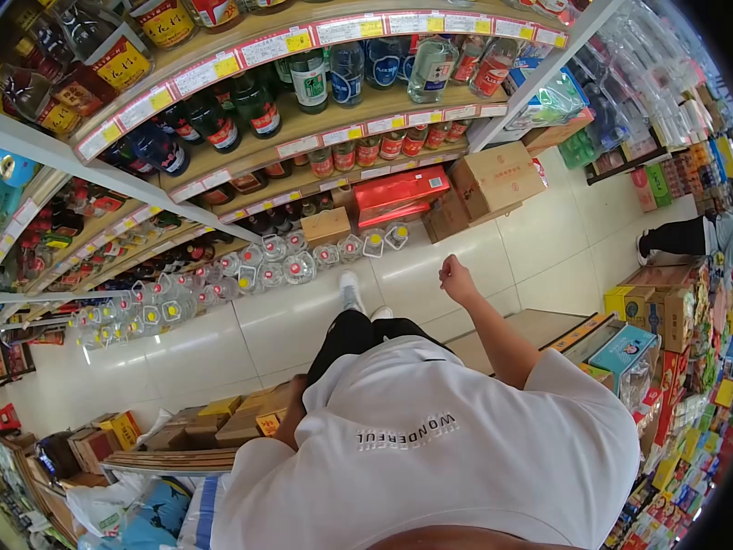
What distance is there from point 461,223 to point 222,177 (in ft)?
2.852

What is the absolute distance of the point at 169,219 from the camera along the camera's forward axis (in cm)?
76.1

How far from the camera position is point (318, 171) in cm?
76.0

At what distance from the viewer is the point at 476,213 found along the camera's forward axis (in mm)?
955

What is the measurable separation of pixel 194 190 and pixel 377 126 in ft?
1.436

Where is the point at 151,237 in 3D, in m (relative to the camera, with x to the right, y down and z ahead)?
(-0.747, -0.135, 0.772)

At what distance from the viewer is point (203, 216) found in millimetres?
746

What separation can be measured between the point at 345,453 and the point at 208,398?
65.25 inches

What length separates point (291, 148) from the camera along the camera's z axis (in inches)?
21.25

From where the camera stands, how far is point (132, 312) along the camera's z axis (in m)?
1.265

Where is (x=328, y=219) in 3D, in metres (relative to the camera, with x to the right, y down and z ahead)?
(-0.153, -0.227, 1.137)

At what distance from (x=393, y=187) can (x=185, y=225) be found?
0.737 metres

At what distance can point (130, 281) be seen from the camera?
1.113 meters

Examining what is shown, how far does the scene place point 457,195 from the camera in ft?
3.392

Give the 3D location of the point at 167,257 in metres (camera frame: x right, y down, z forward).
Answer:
(-0.962, -0.088, 1.124)

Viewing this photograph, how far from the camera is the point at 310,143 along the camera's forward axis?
54.6 centimetres

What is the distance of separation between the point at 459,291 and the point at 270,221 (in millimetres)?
931
